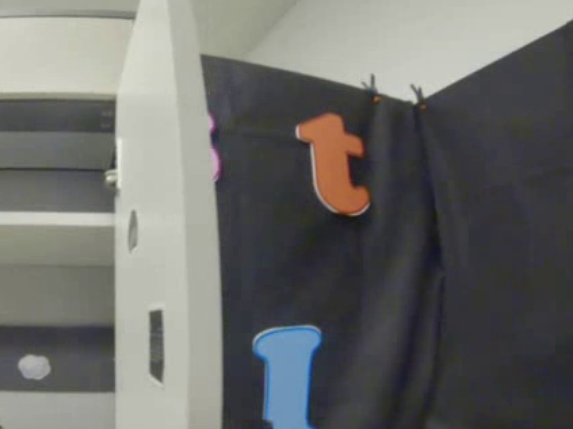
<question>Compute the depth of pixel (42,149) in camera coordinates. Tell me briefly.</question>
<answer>The z-distance from the camera to pixel (42,149) is 0.536 m.</answer>
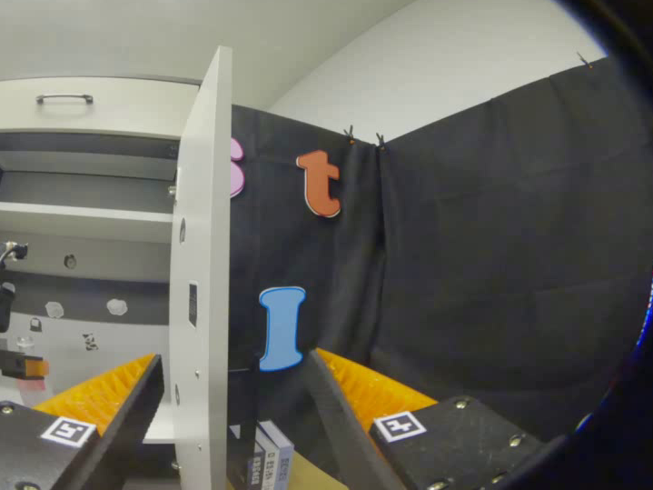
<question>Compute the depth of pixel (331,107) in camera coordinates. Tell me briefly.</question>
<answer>The z-distance from the camera to pixel (331,107) is 1.620 m.</answer>
